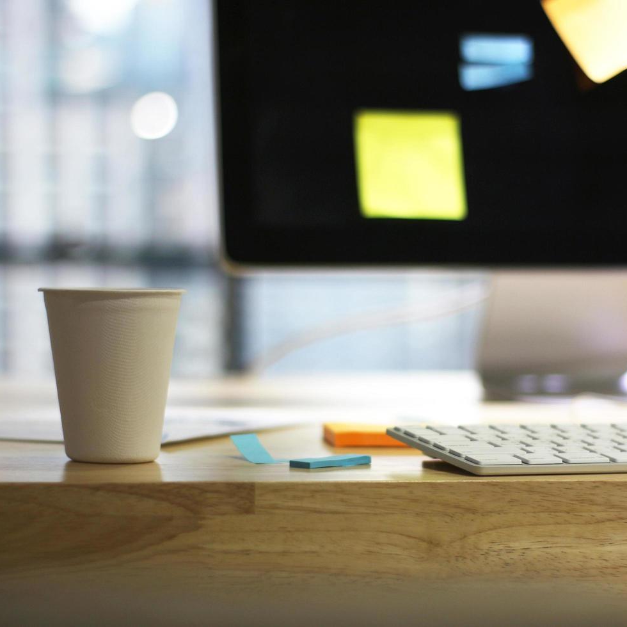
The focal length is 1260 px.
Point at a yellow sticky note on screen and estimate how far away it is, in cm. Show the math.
Location: (409, 165)
Edges: (358, 111), (460, 219)
Apparent size = √((460 − 358)² + (219 − 111)²) = 149 px
Physical size ≈ 11.5 cm
Distance from the camera = focal length × physical size / apparent size = 1260 × 11.5 / 149 = 97.2 cm
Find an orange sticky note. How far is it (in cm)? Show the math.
Location: (357, 434)
Edges: (324, 432), (406, 445)
Apparent size = √((406 − 324)² + (445 − 432)²) = 83 px
Physical size ≈ 4.8 cm
Distance from the camera = focal length × physical size / apparent size = 1260 × 4.8 / 83 = 72.9 cm
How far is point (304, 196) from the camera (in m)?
0.961
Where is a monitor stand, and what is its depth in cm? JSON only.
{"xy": [560, 333], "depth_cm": 107.6}
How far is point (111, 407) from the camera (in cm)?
67.6
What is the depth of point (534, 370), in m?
1.077
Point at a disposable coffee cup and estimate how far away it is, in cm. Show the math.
Location: (112, 370)
Edges: (112, 290), (114, 463)
Apparent size = √((114 − 112)² + (463 − 290)²) = 173 px
Physical size ≈ 9.3 cm
Distance from the camera = focal length × physical size / apparent size = 1260 × 9.3 / 173 = 67.7 cm
